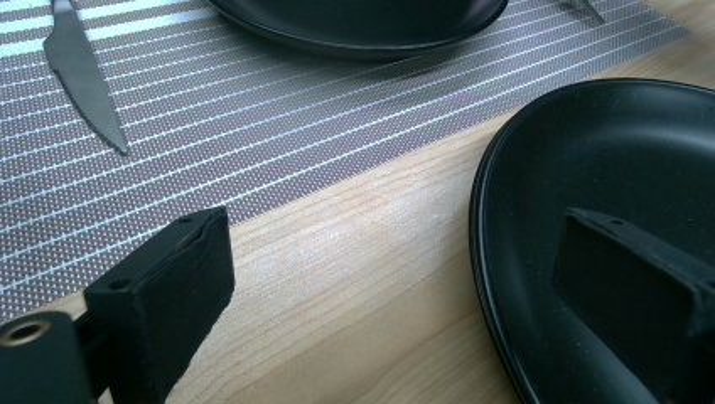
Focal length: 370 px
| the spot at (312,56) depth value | 22.0 cm |
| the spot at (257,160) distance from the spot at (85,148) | 7.8 cm |
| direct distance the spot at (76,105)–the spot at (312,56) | 12.5 cm |
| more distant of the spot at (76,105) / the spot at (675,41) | the spot at (675,41) |
